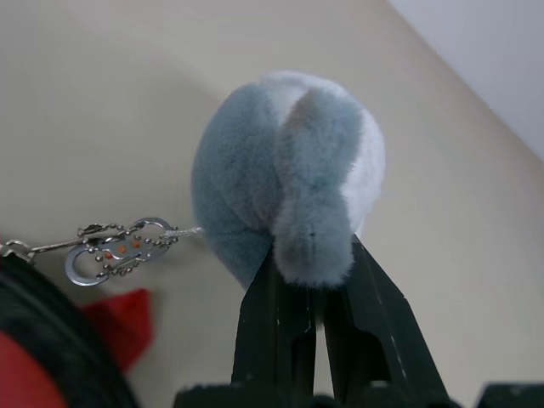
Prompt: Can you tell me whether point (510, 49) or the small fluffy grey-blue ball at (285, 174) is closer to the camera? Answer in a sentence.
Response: When point (510, 49) and the small fluffy grey-blue ball at (285, 174) are compared by distance to the camera, the closer is the small fluffy grey-blue ball at (285, 174).

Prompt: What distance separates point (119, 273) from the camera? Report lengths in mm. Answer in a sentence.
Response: The range from the camera to point (119, 273) is 122 millimetres.

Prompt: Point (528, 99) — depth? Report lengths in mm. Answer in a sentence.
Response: Point (528, 99) appears at a camera distance of 505 millimetres.

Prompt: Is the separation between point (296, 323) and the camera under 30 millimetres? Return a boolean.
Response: False

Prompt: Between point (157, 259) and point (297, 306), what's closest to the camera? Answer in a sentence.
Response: Of point (157, 259) and point (297, 306), nearest the camera position is point (297, 306).

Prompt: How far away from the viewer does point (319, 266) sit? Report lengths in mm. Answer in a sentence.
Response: In camera coordinates, point (319, 266) has a depth of 63 millimetres.

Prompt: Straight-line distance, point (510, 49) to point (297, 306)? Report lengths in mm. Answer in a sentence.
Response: A string stretched from point (510, 49) to point (297, 306) would measure 584 millimetres.

